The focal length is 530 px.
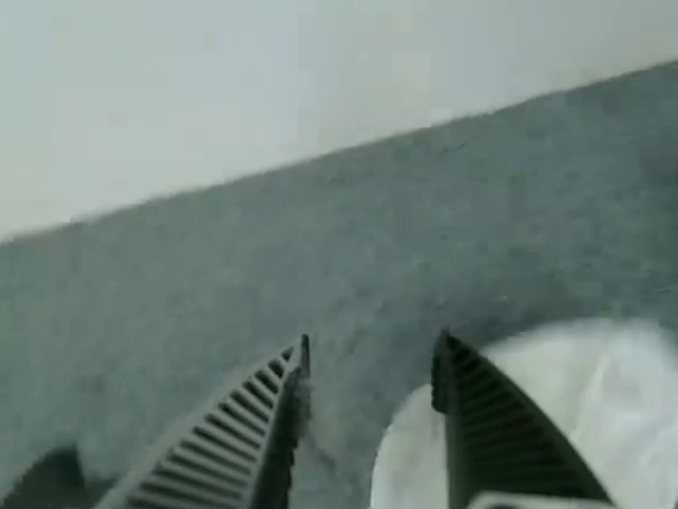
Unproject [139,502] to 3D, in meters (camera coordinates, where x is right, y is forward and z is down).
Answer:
(-0.030, 0.080, 0.037)

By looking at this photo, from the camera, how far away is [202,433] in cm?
9.5

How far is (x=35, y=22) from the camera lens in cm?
43.7

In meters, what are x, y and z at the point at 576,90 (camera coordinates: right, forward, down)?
(0.257, 0.578, -0.176)

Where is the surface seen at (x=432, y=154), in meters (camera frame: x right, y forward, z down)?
(0.096, 0.550, -0.103)

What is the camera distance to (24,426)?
42.3cm

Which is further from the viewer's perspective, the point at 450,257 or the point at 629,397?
the point at 450,257

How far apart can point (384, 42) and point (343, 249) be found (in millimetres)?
198

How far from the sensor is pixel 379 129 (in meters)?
0.57

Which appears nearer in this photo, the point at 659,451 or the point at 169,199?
the point at 659,451

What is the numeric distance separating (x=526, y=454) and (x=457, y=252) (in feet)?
1.29

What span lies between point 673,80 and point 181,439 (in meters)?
0.65

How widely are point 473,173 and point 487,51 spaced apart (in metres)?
0.12

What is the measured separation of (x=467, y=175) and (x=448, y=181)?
0.02 metres

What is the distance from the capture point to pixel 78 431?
1.358ft

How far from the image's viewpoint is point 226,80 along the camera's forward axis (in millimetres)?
504

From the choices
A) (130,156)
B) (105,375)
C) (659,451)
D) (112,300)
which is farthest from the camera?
(130,156)

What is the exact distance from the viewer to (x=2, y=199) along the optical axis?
1.798 feet

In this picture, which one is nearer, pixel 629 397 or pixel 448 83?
pixel 629 397

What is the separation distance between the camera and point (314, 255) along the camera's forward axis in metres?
0.49

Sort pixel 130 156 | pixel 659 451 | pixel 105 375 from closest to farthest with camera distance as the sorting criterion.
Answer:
pixel 659 451 < pixel 105 375 < pixel 130 156

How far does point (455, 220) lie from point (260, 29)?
0.796 ft

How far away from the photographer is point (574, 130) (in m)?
0.54
